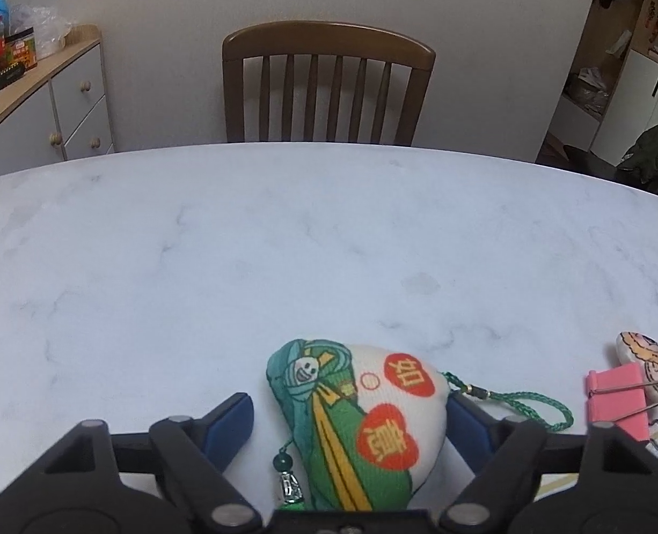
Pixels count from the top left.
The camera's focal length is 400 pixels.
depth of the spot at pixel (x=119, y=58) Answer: 75.3 centimeters
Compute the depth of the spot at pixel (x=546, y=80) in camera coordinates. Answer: 98.7 centimeters
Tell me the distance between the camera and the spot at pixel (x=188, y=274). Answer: 21.9 centimeters
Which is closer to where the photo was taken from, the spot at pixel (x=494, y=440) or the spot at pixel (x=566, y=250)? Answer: the spot at pixel (x=494, y=440)
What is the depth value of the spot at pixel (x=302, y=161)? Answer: 31.8 centimeters
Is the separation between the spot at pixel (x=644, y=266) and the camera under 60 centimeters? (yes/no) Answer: yes
